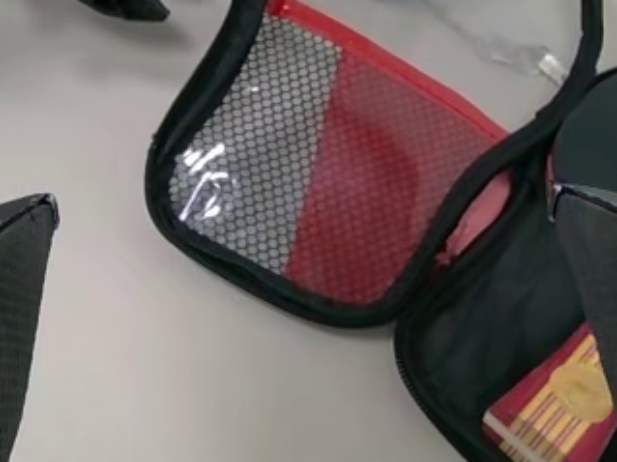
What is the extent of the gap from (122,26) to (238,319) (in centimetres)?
17.7

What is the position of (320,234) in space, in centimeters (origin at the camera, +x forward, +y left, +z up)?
(29.9, -0.4, -0.1)

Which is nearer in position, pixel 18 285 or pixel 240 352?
pixel 18 285

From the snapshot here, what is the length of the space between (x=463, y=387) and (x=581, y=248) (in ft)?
0.570

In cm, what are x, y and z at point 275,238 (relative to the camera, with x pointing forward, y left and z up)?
(29.7, 1.3, -0.3)

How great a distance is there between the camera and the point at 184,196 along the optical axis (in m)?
0.300

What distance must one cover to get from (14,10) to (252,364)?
0.232 metres

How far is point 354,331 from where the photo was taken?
0.287 meters

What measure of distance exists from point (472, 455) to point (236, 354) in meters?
0.084

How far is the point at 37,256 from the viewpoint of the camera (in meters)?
0.096

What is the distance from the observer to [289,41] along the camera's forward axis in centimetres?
30.7

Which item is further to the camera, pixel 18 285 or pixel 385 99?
pixel 385 99

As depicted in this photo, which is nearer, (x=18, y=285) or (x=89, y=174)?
(x=18, y=285)

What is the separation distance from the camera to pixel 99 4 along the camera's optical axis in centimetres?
34.8

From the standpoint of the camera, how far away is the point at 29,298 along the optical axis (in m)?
0.093

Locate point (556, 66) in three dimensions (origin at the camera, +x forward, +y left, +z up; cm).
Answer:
(38.1, -12.1, 8.1)

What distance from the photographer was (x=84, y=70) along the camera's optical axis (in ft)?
1.151

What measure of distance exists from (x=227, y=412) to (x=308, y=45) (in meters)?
0.148

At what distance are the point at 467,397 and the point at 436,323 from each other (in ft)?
0.092

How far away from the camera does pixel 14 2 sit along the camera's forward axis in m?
0.378

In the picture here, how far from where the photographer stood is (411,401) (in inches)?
10.75
